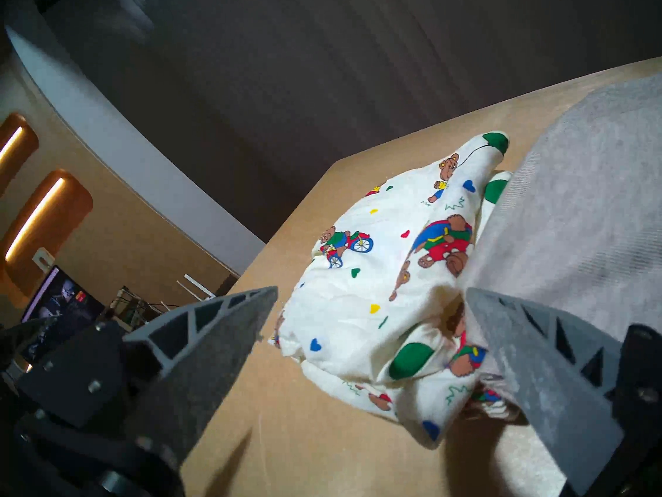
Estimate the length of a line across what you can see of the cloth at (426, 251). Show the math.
Actual span ~ 21.3 cm
Endpoints: (352, 405), (483, 134)
Apparent span = sqrt((483 - 352)**2 + (405 - 134)**2) = 301 px
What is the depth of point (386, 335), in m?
0.142
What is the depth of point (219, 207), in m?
1.384
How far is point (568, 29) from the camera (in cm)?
61.5
